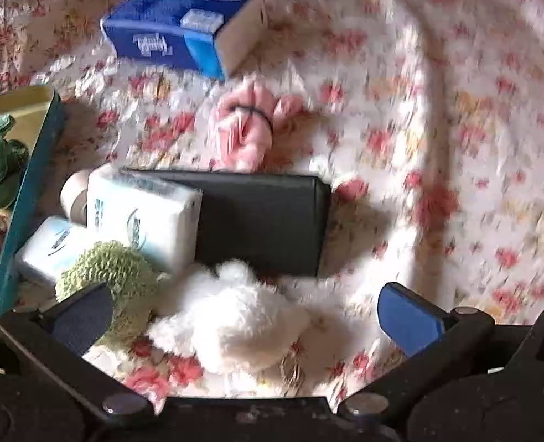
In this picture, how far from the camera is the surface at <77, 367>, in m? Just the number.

0.067

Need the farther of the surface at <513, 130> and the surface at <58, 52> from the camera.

surface at <58, 52>

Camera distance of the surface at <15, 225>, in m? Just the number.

0.273

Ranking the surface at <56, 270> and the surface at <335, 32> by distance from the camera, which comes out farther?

surface at <335, 32>

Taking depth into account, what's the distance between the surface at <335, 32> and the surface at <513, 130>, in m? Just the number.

0.220

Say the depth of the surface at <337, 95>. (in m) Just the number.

0.356

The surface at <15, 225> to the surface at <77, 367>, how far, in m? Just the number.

0.263

